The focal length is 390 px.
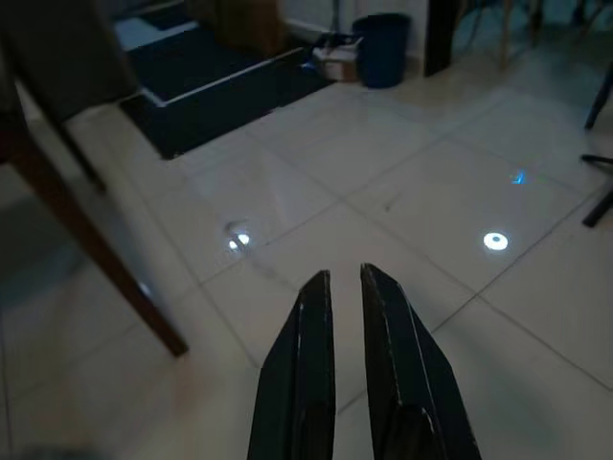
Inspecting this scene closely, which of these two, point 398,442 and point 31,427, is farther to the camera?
point 31,427

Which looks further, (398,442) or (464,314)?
(464,314)

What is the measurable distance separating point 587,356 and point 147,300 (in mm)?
968

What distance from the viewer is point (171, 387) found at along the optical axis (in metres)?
0.92

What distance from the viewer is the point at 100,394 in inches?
36.98

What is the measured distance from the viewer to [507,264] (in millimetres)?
1045

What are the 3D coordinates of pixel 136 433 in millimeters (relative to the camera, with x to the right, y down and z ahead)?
(-385, 454, 863)

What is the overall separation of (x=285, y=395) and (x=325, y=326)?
0.02 metres

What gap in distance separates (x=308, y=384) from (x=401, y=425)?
0.02m

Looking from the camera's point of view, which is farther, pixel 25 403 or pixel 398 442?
pixel 25 403

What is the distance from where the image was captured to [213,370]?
937 mm

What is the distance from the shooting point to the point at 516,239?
3.619 ft

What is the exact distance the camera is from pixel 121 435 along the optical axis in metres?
0.86

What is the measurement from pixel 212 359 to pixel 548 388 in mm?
753

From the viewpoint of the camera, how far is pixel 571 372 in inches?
33.13

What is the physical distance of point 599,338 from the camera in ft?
2.89

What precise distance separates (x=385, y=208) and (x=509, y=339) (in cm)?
52.7

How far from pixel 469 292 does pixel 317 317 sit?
1.01 m

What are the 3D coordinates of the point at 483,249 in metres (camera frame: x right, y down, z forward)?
(0.479, 0.060, 1.089)

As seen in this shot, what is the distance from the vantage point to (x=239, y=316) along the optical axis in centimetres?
103.5

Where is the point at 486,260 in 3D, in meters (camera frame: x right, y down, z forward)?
(0.475, 0.087, 1.063)
